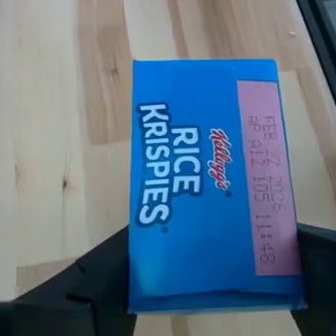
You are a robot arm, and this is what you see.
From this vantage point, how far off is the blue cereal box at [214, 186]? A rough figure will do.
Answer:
9 cm
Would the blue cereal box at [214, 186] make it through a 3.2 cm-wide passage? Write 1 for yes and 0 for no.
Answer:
0
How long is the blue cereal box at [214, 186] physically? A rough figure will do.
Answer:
7 cm
